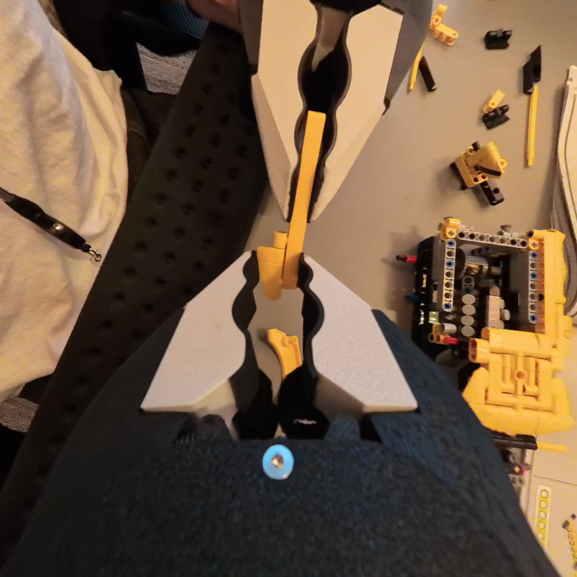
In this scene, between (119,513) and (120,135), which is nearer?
(119,513)

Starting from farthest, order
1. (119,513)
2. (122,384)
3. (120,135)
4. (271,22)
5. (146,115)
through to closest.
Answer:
(146,115) → (120,135) → (271,22) → (122,384) → (119,513)

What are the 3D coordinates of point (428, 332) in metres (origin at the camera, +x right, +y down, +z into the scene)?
(0.111, 0.035, 0.207)

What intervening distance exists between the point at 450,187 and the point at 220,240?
22.1cm

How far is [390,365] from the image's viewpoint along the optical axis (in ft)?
0.24

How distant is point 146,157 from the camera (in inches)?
10.18

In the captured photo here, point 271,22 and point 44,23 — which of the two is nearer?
point 271,22

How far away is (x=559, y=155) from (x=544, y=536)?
0.34m

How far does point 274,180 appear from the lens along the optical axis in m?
0.12

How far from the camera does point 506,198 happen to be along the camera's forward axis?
0.25m

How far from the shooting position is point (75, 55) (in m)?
0.22

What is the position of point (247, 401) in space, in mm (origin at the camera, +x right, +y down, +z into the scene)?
(-12, 33, 77)

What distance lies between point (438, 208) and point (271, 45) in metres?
0.20

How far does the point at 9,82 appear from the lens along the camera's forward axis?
141mm

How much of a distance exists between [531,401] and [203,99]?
1.067ft

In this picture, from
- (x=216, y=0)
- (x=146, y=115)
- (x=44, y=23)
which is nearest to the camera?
(x=44, y=23)

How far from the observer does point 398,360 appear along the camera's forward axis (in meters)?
0.08

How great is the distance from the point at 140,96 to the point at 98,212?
0.18 meters

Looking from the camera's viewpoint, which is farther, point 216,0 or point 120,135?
point 120,135

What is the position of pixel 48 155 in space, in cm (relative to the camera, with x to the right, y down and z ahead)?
(-16.9, -9.4, 17.6)

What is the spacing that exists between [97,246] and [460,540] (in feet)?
0.93

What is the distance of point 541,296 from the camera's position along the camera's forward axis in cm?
19.8

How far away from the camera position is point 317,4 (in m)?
0.13
